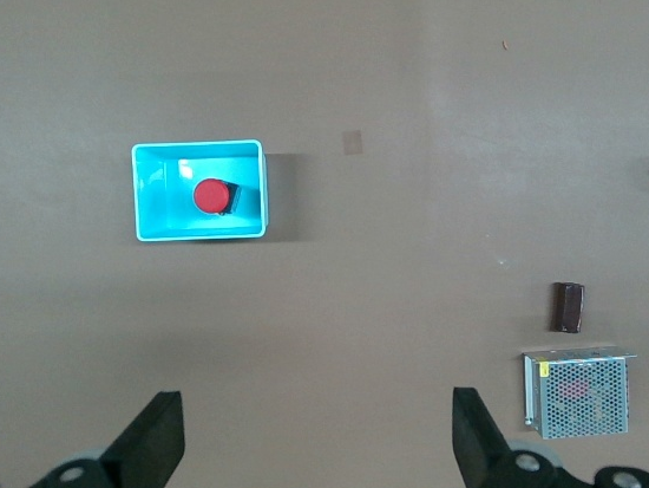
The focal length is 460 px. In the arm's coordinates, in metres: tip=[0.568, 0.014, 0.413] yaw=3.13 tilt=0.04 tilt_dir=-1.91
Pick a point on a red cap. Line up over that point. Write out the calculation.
Red cap: at (210, 193)
Where the gripper would land: (337, 259)
Offset right in the image ≈ -0.137 m
Offset up in the image ≈ 0.084 m
Image right, in the arm's axes = (cos(yaw), sin(yaw)) = (cos(3.13), sin(3.13)) = (-1.000, 0.012)
Image up, in the arm's axes = (-sin(yaw), cos(yaw)) = (-0.012, -1.000)
Move = offset right × image right + offset up × image up = -0.137 × (-1.000, 0.012) + 0.084 × (-0.012, -1.000) = (0.136, -0.086) m
New position = tip + move = (0.568, 0.014) + (0.136, -0.086) = (0.704, -0.072) m
Length of the move = √(0.136² + (-0.086)²) = 0.161 m
Lined up to begin with (within 0.02 m)? 0.161 ≥ 0.02, so no
